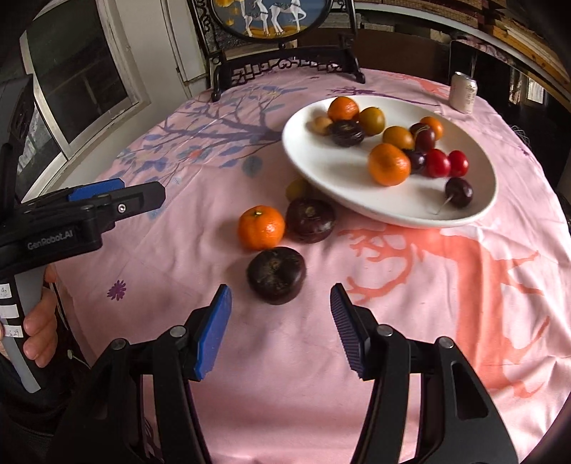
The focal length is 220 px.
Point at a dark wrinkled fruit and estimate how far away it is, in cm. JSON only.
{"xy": [276, 273], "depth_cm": 14.3}
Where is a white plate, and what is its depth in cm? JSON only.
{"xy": [338, 171], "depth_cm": 21.3}
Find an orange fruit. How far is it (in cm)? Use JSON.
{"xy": [387, 165], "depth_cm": 16.7}
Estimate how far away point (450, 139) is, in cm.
21.4
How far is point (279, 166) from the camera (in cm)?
24.2
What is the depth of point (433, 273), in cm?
14.1
